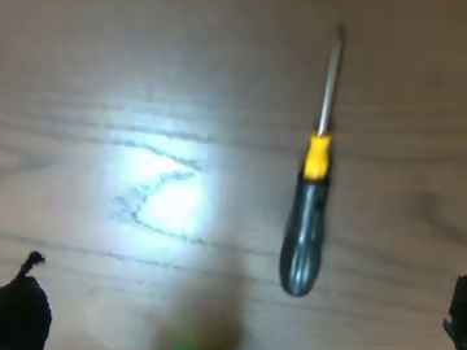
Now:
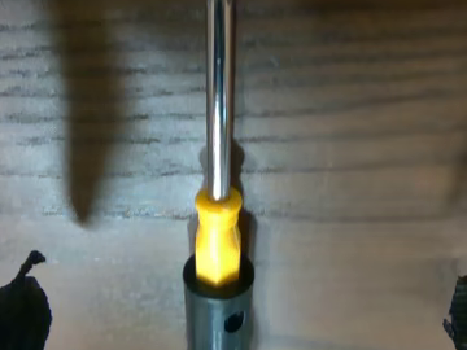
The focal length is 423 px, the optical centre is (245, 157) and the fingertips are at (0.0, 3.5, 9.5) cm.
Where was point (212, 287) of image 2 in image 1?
[312, 179]
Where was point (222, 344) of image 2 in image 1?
[309, 213]
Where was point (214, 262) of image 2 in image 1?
[314, 166]
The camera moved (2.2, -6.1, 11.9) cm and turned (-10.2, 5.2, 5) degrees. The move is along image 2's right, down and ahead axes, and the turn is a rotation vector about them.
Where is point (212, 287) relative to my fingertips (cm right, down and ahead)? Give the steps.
Same point in image 1: (312, 179)
Lens distortion: small
Without the rotation = (312, 179) rotated by (10.2, -5.2, -5) degrees = (272, 99)
Disparity in y = 99 - 287 = -188 px
Pixels from centre = 99 - 157 = -58 px
Depth = (focal length * move down - pixels from centre * move ahead) / disparity = (423 * (-6.1) - (-58) * 11.9) / (-188) = (-2580.3 - (-690.2)) / (-188) = -1890.1 / (-188) = 10.1 cm
Right of the camera = (x - centre x) * depth / focal length = (212 - 245) * 10.1 / 423 = -0.8 cm
Down from the camera = (y - centre y) * depth / focal length = (287 - 157) * 10.1 / 423 = 3.1 cm
From the fingertips = (right, down, depth) - fingertips = (-0.8, 3.1, 10.1) - (0.0, 3.5, 9.5) = (-0.8, -0.4, 0.6) cm
Between the fingers? maybe
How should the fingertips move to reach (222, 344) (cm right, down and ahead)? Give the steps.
Same point in image 1: (309, 213)
Lens distortion: small
Without the rotation = (309, 213) rotated by (10.2, -5.2, -5) degrees = (271, 133)
Disparity in y = 133 - 344 = -211 px
Pixels from centre = 133 - 157 = -24 px
Depth = (focal length * move down - pixels from centre * move ahead) / disparity = (423 * (-6.1) - (-24) * 11.9) / (-211) = (-2580.3 - (-285.6)) / (-211) = -2294.7 / (-211) = 10.9 cm
Right of the camera = (x - centre x) * depth / focal length = (222 - 245) * 10.9 / 423 = -0.6 cm
Down from the camera = (y - centre y) * depth / focal length = (344 - 157) * 10.9 / 423 = 4.8 cm
From the fingertips = (right, down, depth) - fingertips = (-0.6, 4.8, 10.9) - (0.0, 3.5, 9.5) = (-0.6, 1.3, 1.4) cm
Between the fingers? no
